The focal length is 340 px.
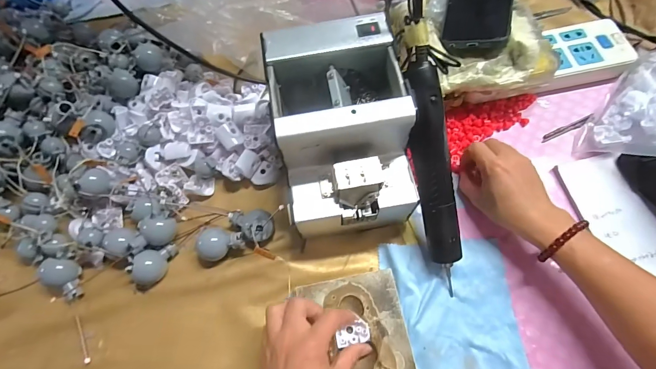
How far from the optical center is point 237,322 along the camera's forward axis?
1.194ft

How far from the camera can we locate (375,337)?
1.079ft

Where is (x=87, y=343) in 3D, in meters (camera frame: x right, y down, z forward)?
(-0.261, 0.172, 0.367)

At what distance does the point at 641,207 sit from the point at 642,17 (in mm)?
334

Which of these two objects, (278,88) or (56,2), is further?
(56,2)

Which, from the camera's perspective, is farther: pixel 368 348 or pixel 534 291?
pixel 534 291

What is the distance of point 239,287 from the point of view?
0.376 metres

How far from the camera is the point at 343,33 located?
1.082 ft

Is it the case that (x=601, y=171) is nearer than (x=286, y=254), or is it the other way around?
(x=286, y=254)

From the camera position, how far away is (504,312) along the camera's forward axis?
1.184 ft

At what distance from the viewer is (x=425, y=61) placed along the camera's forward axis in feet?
1.063

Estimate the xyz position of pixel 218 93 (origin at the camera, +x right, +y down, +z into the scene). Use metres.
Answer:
(-0.148, -0.122, 0.458)

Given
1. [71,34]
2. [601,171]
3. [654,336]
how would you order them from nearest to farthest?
[654,336] < [601,171] < [71,34]

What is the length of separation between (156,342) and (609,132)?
0.596 meters

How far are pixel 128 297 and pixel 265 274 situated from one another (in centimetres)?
15.9

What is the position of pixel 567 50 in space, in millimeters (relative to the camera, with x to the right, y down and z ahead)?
(330, -185, 469)

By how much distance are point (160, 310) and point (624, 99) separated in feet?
2.062

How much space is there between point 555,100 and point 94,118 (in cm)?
61.4

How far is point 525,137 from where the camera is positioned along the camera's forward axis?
451 mm

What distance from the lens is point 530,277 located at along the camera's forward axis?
0.373 meters

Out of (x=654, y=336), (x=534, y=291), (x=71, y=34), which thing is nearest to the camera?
(x=654, y=336)

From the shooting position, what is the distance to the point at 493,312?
360 millimetres

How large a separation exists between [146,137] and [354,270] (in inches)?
11.46
